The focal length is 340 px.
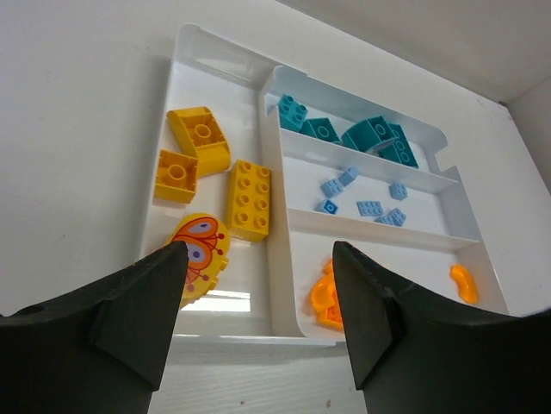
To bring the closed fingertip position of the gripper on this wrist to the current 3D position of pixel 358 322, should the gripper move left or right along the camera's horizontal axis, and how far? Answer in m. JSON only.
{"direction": "right", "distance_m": 0.033}

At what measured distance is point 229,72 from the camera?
0.343 metres

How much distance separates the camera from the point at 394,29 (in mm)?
551

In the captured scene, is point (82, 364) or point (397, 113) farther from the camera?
point (397, 113)

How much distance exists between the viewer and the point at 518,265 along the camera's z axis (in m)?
0.468

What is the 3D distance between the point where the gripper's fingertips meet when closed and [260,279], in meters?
0.126

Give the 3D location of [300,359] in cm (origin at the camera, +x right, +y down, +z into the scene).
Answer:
(1.8, 11.4, 25.9)

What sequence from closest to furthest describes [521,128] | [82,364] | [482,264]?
1. [82,364]
2. [482,264]
3. [521,128]

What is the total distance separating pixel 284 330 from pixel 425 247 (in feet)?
0.716

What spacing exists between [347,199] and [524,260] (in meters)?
0.321

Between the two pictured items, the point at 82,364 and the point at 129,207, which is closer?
the point at 82,364

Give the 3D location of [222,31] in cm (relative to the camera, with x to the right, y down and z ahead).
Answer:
(-6.2, -20.5, 38.0)

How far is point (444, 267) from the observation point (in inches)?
15.12

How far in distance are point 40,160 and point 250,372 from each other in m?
0.208

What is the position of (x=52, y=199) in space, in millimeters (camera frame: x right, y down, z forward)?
(-151, -8, 224)

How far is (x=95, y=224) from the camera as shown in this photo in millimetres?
231

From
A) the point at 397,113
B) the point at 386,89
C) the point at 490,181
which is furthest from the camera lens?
the point at 490,181

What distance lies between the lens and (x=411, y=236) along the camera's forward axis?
13.79 inches

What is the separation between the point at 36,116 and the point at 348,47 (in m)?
0.421

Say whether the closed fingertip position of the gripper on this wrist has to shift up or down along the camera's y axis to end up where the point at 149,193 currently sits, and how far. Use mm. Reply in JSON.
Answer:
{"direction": "up", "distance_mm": 28}

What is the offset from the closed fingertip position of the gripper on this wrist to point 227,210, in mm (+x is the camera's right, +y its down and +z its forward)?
(-34, -18, 125)

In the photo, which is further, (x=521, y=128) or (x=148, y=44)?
(x=521, y=128)

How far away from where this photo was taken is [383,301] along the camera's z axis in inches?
3.37

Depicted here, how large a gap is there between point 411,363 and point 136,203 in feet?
0.745

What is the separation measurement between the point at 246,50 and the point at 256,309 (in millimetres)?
238

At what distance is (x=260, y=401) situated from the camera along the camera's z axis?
232mm

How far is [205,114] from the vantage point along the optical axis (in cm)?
28.5
